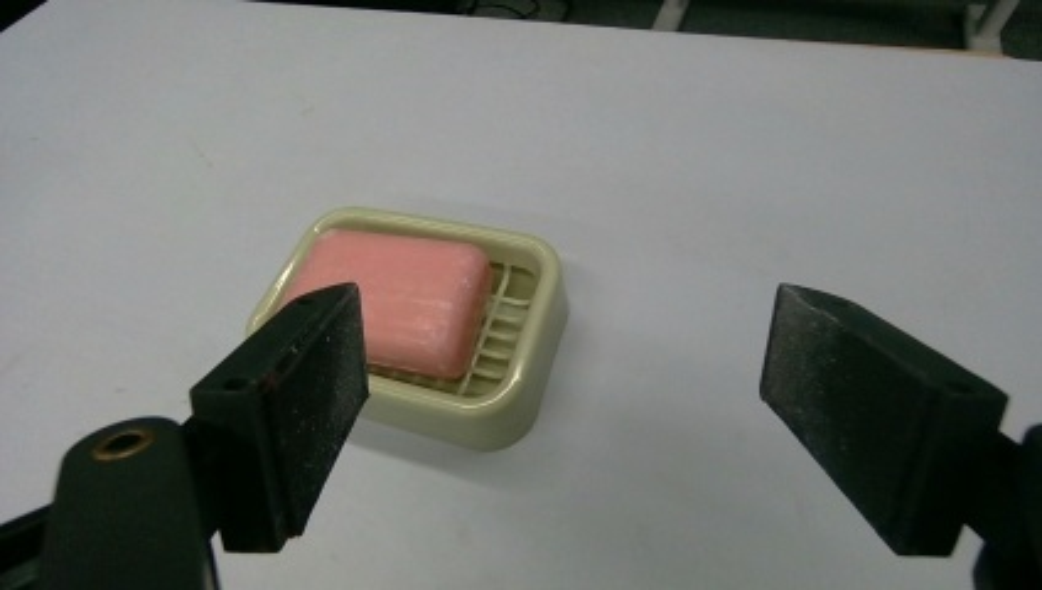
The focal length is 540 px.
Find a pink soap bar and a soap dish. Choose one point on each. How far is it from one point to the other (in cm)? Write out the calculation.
Pink soap bar: at (421, 276), depth ≈ 20.7 cm
Soap dish: at (475, 411), depth ≈ 18.8 cm
Difference in the image plane ≈ 5.3 cm
Depth difference = 20.7 - 18.8 = 1.9 cm
Distance = √(difference in the image plane² + depth difference²) = √(5.3² + 1.9²) = 5.6 cm
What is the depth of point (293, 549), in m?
0.20
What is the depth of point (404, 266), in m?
0.21
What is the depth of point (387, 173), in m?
0.31
